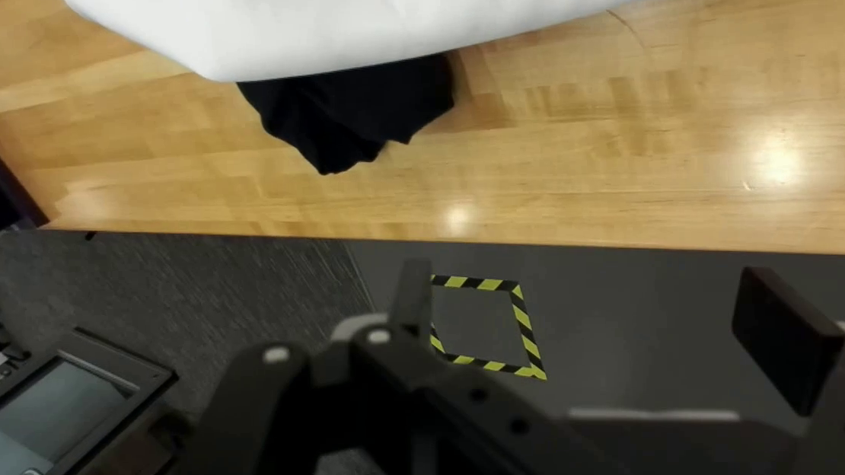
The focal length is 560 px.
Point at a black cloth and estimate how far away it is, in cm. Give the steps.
Position in the image: (343, 111)
Edge pixels: (265, 130), (452, 104)
Span in the image = sqrt((452 - 265)^2 + (130 - 104)^2) = 189 px
True span: about 13.6 cm
Distance from the camera = focal length * true span / span in the image = 560 * 13.6 / 189 = 40.3 cm
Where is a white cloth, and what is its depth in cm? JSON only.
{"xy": [256, 14], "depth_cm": 31.5}
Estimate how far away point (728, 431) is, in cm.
9.2
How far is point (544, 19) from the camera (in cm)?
28.6
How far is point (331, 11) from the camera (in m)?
0.31
